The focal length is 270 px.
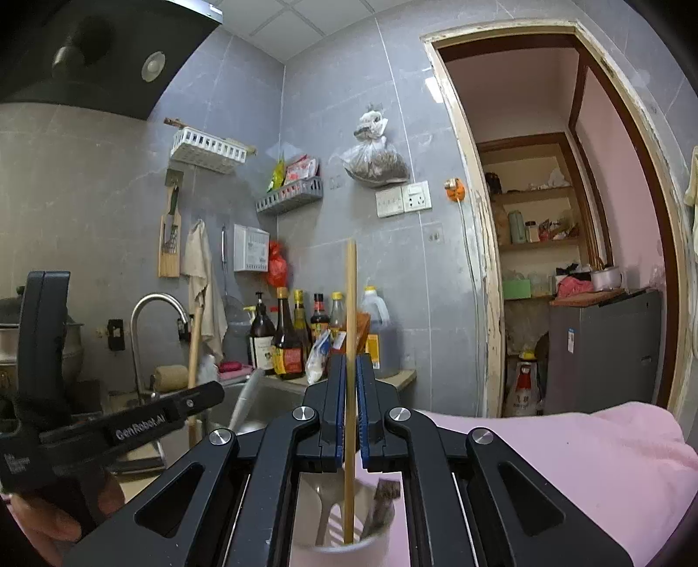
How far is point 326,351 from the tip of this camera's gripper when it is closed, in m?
0.614

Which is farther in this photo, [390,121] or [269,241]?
[269,241]

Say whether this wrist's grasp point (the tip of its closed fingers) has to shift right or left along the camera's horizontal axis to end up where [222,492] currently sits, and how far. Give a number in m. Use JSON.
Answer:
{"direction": "left", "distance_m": 0.033}

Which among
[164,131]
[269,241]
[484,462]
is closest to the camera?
[484,462]

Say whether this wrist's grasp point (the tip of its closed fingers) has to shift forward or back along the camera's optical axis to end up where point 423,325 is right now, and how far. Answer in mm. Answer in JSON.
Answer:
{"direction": "forward", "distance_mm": 603}

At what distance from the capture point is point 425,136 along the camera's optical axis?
71.5cm

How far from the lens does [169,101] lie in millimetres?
607

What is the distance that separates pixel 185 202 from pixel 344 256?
1.845 ft

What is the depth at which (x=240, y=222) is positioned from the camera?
90.1 centimetres

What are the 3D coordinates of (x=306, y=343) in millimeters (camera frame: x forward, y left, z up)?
(812, 124, -160)

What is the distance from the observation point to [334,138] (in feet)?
2.954

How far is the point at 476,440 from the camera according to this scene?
6.4 centimetres

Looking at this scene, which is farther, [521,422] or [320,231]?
[320,231]

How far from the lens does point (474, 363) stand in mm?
653

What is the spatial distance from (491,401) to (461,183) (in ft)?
2.028

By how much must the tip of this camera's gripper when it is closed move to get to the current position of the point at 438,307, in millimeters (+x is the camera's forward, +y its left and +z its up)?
(582, -252, -8)

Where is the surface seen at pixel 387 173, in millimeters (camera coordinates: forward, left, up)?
(723, -120, 344)

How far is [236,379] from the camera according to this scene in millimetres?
731

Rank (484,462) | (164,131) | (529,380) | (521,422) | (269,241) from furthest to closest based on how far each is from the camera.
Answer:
(529,380) > (269,241) > (164,131) > (521,422) > (484,462)

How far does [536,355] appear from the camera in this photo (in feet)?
4.334

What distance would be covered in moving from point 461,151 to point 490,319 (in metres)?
0.490

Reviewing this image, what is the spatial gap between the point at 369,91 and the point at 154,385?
1.158 metres

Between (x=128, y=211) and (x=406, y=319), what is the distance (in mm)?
875

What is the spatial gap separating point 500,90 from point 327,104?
4.638 ft

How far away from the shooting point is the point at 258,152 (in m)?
0.978

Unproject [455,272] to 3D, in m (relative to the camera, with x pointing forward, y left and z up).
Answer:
(0.685, -0.296, 0.052)

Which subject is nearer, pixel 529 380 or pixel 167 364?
pixel 167 364
